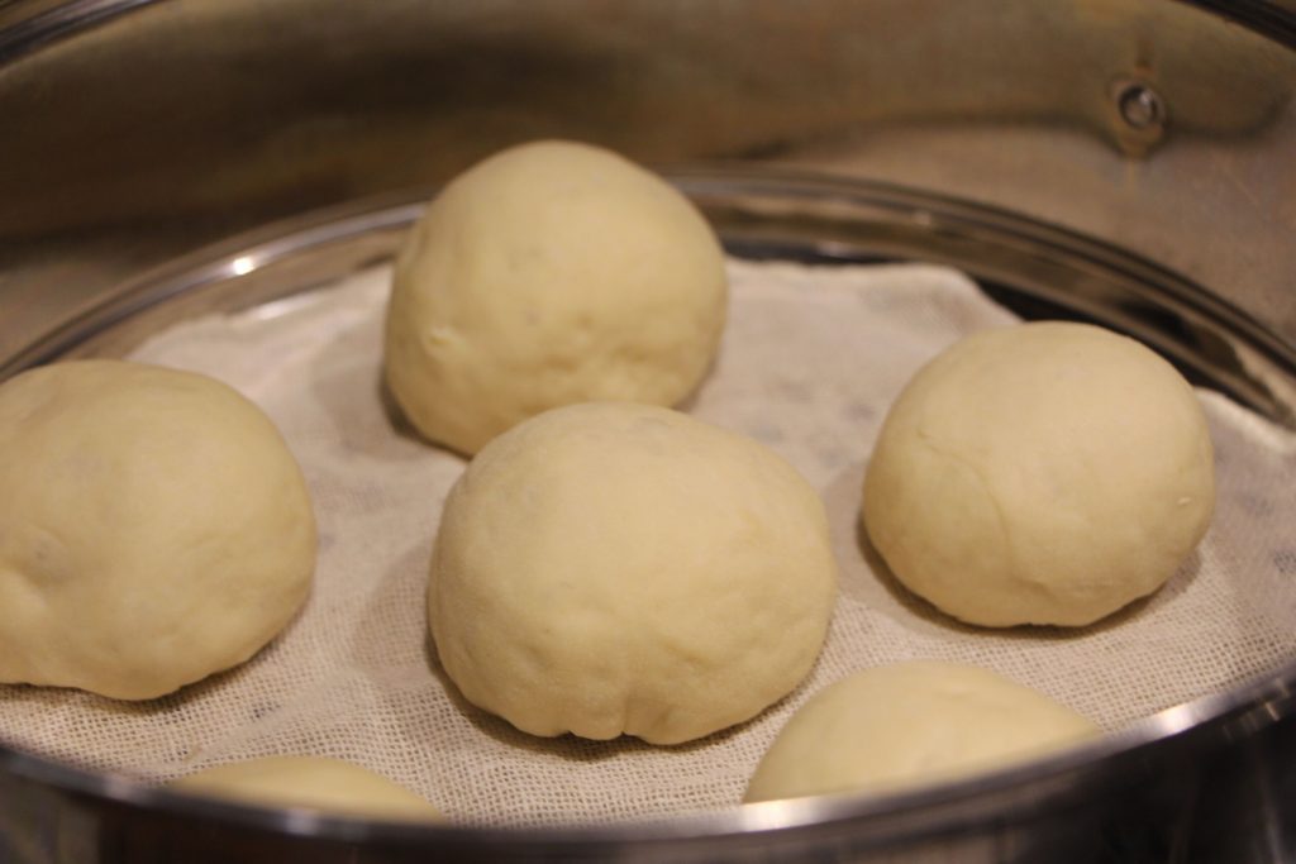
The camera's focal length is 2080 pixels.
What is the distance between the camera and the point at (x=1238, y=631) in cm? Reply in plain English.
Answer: The distance from the camera to the point at (x=1238, y=631) is 38.6 cm.
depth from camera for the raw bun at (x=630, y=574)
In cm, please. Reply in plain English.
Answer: The distance between the lens and the raw bun at (x=630, y=574) is 35.5 cm.
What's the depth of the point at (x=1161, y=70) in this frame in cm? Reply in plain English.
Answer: The point at (x=1161, y=70) sits 44.6 cm from the camera.
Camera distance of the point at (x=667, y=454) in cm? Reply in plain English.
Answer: The point at (x=667, y=454) sits 37.1 cm from the camera.
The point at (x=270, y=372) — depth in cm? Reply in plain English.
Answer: The depth at the point at (x=270, y=372) is 45.4 cm.
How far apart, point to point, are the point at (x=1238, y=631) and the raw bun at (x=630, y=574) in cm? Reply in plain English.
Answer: The distance from the point at (x=1238, y=631) to the raw bun at (x=630, y=574) is 11.8 cm.
